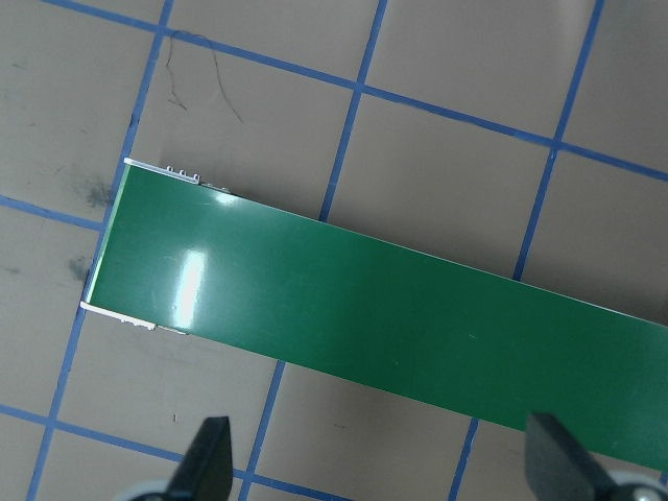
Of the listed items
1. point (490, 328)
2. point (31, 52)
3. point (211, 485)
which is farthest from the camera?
point (31, 52)

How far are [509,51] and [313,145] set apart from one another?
0.259 meters

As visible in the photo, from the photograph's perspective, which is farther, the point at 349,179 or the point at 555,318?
the point at 349,179

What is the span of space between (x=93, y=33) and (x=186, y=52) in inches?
4.36

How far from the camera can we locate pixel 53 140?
56.3 cm

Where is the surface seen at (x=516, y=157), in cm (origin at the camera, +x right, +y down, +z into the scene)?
(21.0, -10.8, 57.5)

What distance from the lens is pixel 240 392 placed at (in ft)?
1.869

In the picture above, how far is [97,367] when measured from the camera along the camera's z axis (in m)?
0.566

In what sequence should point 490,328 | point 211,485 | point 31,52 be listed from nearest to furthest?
point 211,485 → point 490,328 → point 31,52

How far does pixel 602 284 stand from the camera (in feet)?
1.895

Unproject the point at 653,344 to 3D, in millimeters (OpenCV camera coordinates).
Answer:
(333, 103, 510)

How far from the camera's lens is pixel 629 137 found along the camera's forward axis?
57.7 cm

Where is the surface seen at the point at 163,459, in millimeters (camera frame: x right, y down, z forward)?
(-208, 251, 568)

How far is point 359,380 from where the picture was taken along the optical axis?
50.2 cm

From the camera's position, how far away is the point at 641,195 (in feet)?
1.897

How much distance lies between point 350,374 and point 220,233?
198 millimetres

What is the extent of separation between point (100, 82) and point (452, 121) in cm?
41.6

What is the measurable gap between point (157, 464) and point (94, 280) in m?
0.237

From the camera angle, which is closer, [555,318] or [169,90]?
[555,318]

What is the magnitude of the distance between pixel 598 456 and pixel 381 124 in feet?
1.563

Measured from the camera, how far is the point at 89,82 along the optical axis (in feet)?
1.848

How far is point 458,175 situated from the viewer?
574 millimetres

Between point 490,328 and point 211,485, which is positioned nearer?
point 211,485
